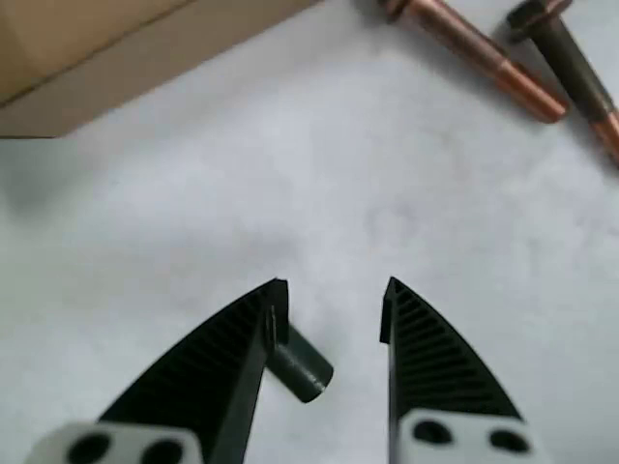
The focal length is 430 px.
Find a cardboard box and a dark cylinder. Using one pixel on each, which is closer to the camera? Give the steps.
Cardboard box: pixel (78, 57), depth ≈ 11.3 cm
Dark cylinder: pixel (295, 362), depth ≈ 15.9 cm
Depths: 11.3 < 15.9
Closer to the camera: cardboard box
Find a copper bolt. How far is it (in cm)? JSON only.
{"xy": [515, 81], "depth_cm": 14.7}
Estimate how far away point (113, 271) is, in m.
0.173
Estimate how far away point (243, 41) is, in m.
0.158
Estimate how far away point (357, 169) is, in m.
0.162
